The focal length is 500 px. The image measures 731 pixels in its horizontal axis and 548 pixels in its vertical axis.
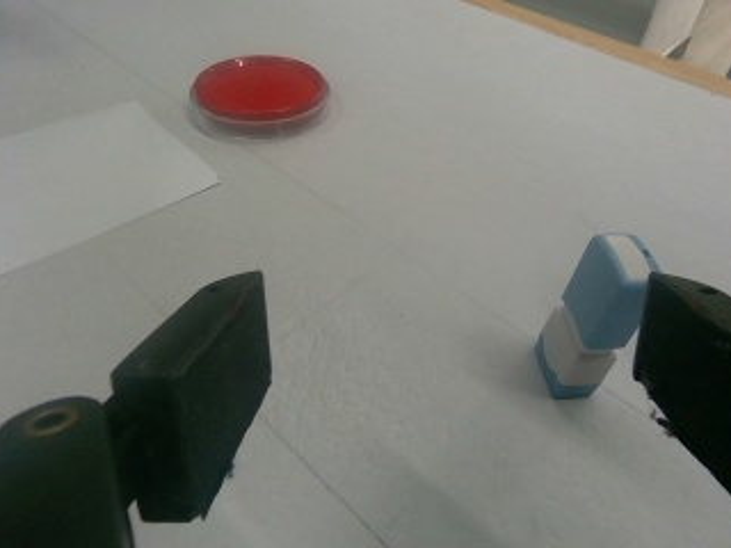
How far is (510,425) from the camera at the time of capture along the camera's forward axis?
16.6 cm

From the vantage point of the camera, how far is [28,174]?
0.257 metres

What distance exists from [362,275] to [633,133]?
0.700ft

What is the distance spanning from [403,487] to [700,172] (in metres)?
0.255

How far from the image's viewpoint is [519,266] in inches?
8.61

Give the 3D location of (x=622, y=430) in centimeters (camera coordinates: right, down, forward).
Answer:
(8.9, 5.4, 16.4)

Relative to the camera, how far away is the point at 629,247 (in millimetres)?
138

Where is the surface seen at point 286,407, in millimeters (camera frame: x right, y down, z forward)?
(-26, 45, 170)

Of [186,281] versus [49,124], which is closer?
[186,281]

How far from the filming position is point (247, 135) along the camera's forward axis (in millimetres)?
283

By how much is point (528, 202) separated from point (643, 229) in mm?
58

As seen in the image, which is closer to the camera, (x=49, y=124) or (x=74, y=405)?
(x=74, y=405)

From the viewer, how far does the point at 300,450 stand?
6.30 inches

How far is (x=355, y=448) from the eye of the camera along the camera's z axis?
0.160m

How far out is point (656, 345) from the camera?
0.282 ft

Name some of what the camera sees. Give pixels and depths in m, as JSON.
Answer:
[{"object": "small stamp-like block", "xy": [597, 316], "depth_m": 0.142}]

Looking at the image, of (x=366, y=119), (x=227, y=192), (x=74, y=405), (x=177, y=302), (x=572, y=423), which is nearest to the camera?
(x=74, y=405)

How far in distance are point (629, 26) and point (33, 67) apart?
162.9 cm
